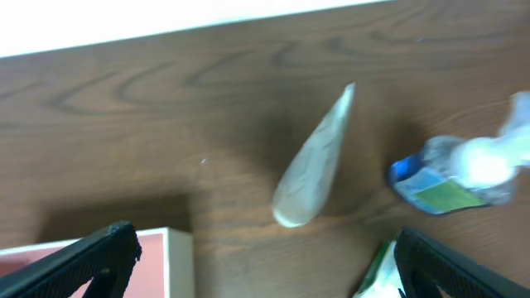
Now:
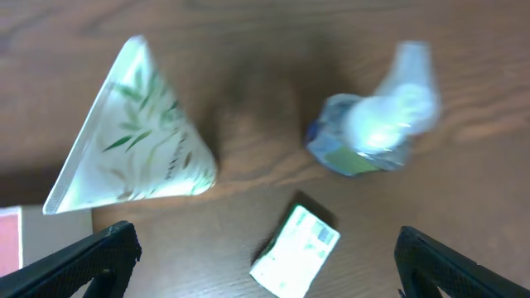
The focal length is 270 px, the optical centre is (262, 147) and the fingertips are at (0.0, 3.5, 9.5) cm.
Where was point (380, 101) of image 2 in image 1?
[499, 139]
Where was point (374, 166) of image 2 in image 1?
[481, 201]
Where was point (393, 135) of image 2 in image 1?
[508, 170]
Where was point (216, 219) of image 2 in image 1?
[311, 252]
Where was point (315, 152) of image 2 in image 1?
[403, 191]
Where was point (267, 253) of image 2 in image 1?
[368, 289]
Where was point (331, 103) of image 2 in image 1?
[433, 143]
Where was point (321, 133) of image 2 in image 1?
[422, 170]
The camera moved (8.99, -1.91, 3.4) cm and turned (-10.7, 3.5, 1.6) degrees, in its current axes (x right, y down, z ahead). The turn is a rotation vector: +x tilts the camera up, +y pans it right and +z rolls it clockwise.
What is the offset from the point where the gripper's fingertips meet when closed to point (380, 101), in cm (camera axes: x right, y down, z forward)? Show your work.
Match in image 1: (499, 139)
Lens distortion: small
With the camera's turn undone = (499, 139) rotated by (10.7, -3.5, -1.6) degrees = (476, 83)
Disparity in x = 476 - 380 = 96 px
Pixels from centre = 476 - 262 = 214 px
Depth = (focal length · move right - pixels from centre · move ahead) / disparity = (270 · 8.99 - 214 · 3.4) / 96 = (2427.3 - 727.6) / 96 = 1699.7 / 96 = 17.7 cm
Right of the camera = (x - centre x) · depth / focal length = (380 - 262) · 17.7 / 270 = 7.7 cm
Down from the camera = (y - centre y) · depth / focal length = (101 - 147) · 17.7 / 270 = -3.0 cm
Offset = (right, down, depth) - fingertips = (7.7, -3.0, 17.7) - (0.0, 3.5, 9.5) = (7.7, -6.5, 8.2) cm
Would the fingertips close on that exact spot? no
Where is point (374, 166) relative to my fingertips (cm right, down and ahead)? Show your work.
Match in image 1: (481, 201)
Lens distortion: small
With the camera's turn undone = (481, 201) rotated by (10.7, -3.5, -1.6) degrees = (452, 143)
Disparity in x = 452 - 374 = 78 px
Pixels from centre = 452 - 262 = 190 px
Depth = (focal length · move right - pixels from centre · move ahead) / disparity = (270 · 8.99 - 190 · 3.4) / 78 = (2427.3 - 646) / 78 = 1781.3 / 78 = 22.8 cm
Right of the camera = (x - centre x) · depth / focal length = (374 - 262) · 22.8 / 270 = 9.5 cm
Down from the camera = (y - centre y) · depth / focal length = (166 - 147) · 22.8 / 270 = 1.6 cm
Offset = (right, down, depth) - fingertips = (9.5, 1.6, 22.8) - (0.0, 3.5, 9.5) = (9.5, -1.9, 13.3) cm
Would the fingertips close on that exact spot? no
